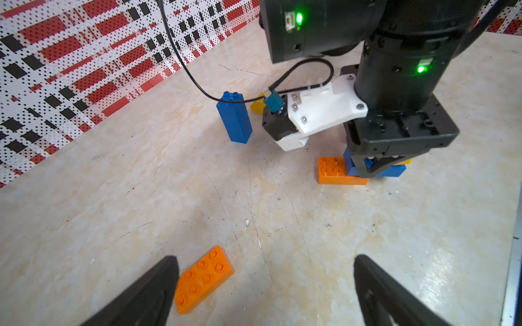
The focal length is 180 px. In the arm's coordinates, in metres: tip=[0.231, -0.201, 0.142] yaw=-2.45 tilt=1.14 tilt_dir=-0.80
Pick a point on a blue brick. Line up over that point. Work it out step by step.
Blue brick: pixel (399, 170)
Going straight down, the gripper lands at: (284, 290)
Gap right in the picture ≈ 0.149 m
Gap up in the picture ≈ 0.109 m
Picture right, in the arm's axes = (cos(yaw), sin(yaw)) = (cos(-2.45), sin(-2.45)) = (-0.770, -0.638)
Picture up, in the arm's axes = (-sin(yaw), cos(yaw)) = (0.638, -0.770)
Move = gap right * picture right + gap up * picture up = 0.149 * (-0.770, -0.638) + 0.109 * (0.638, -0.770) = (-0.045, -0.179) m
New position = tip + move = (0.231, -0.201) + (-0.045, -0.179) = (0.186, -0.380) m
Distance to move = sqrt((-0.045)^2 + (-0.179)^2) = 0.185 m
Already lined up (within 0.02 m)? 0.185 >= 0.02, so no
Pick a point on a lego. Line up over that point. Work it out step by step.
Lego: pixel (209, 273)
Going straight down, the gripper lands at: (284, 290)
Gap right in the picture ≈ -0.079 m
Gap up in the picture ≈ 0.014 m
Picture right, in the arm's axes = (cos(yaw), sin(yaw)) = (cos(-2.45), sin(-2.45)) = (-0.770, -0.638)
Picture up, in the arm's axes = (-sin(yaw), cos(yaw)) = (0.638, -0.770)
Move = gap right * picture right + gap up * picture up = -0.079 * (-0.770, -0.638) + 0.014 * (0.638, -0.770) = (0.070, 0.040) m
New position = tip + move = (0.231, -0.201) + (0.070, 0.040) = (0.301, -0.161) m
Distance to move = sqrt(0.070^2 + 0.040^2) = 0.081 m
Already lined up (within 0.02 m)? 0.081 >= 0.02, so no
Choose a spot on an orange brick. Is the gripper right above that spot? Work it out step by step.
Orange brick: pixel (332, 168)
Going straight down, the gripper lands at: (284, 290)
Gap right in the picture ≈ 0.076 m
Gap up in the picture ≈ 0.128 m
Picture right, in the arm's axes = (cos(yaw), sin(yaw)) = (cos(-2.45), sin(-2.45)) = (-0.770, -0.638)
Picture up, in the arm's axes = (-sin(yaw), cos(yaw)) = (0.638, -0.770)
Move = gap right * picture right + gap up * picture up = 0.076 * (-0.770, -0.638) + 0.128 * (0.638, -0.770) = (0.023, -0.147) m
New position = tip + move = (0.231, -0.201) + (0.023, -0.147) = (0.254, -0.348) m
Distance to move = sqrt(0.023^2 + (-0.147)^2) = 0.149 m
Lined up (within 0.02 m)? 0.149 >= 0.02, so no
